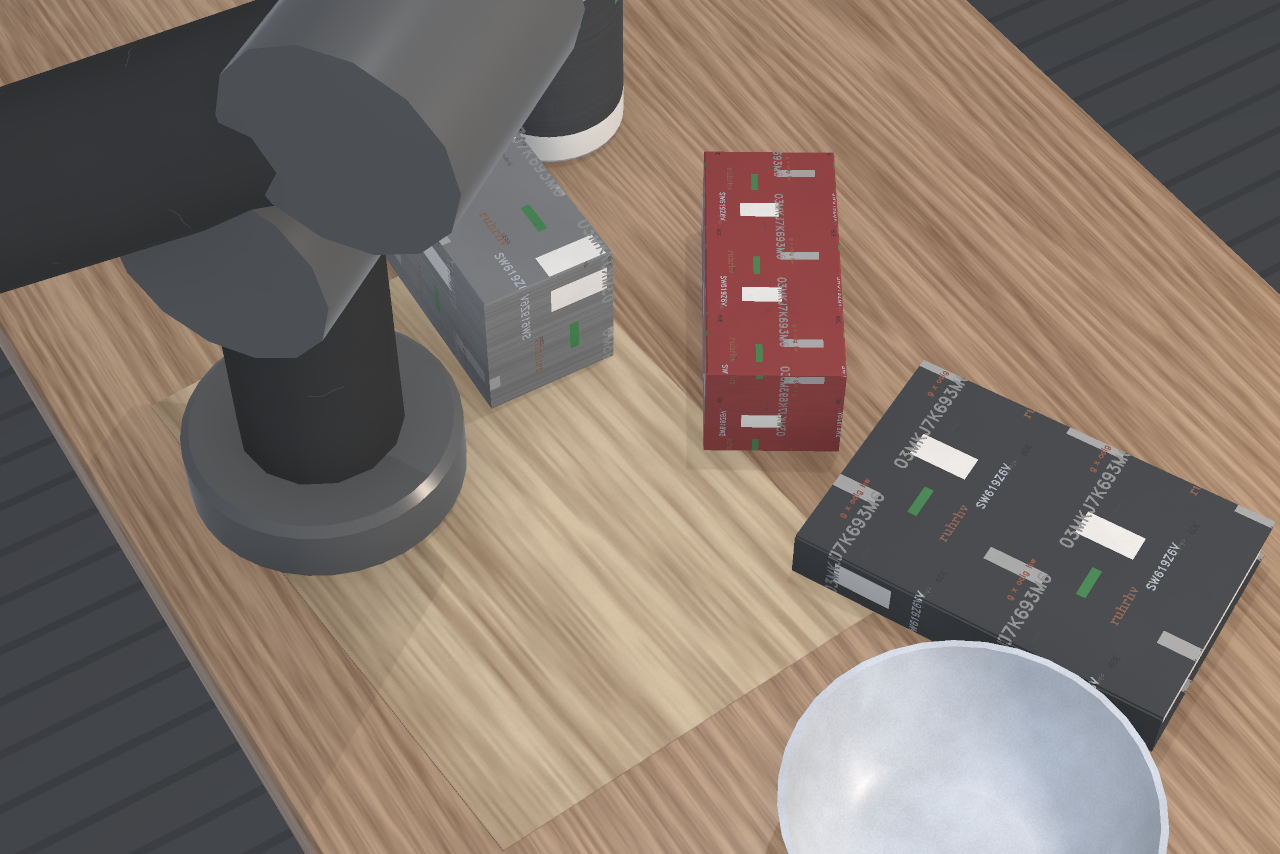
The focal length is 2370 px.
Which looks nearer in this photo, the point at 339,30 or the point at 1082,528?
the point at 339,30

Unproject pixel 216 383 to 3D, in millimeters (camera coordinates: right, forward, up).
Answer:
(-189, 1058, 19)

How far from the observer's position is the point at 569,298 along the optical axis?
1.066 meters

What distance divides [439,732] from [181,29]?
31.1cm

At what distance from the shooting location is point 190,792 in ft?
6.091

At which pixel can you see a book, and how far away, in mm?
(1033,543), 1016 mm

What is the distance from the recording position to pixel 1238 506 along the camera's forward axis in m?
1.029

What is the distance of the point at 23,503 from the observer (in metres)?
2.033

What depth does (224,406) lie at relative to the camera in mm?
1050

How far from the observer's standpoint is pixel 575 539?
104.8cm

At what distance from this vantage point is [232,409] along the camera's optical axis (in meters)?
1.049

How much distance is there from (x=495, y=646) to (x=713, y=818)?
123mm

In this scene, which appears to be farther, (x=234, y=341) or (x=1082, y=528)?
(x=1082, y=528)

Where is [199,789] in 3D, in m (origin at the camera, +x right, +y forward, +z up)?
(-0.345, 1.858, -0.284)

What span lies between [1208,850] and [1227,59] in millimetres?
1573

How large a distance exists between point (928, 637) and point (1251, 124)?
1.449 meters

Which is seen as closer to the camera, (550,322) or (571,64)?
(550,322)

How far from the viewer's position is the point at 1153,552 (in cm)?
101.3
